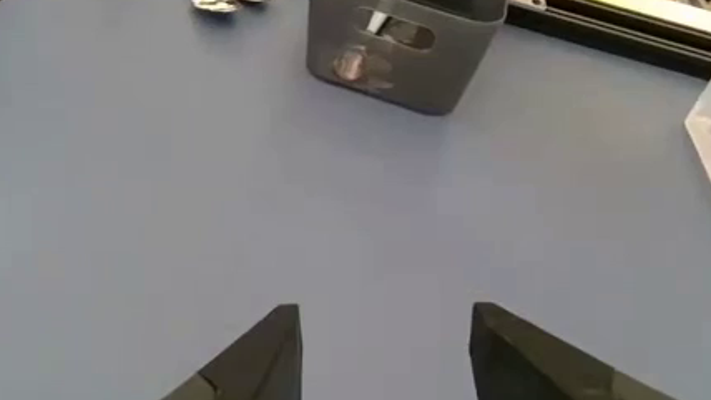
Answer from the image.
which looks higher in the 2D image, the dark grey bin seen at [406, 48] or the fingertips the dark grey bin seen at [406, 48]
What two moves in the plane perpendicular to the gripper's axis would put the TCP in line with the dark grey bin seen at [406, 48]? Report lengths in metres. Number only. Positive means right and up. [0.041, 0.051]
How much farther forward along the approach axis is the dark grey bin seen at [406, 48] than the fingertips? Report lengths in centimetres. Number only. 29.9
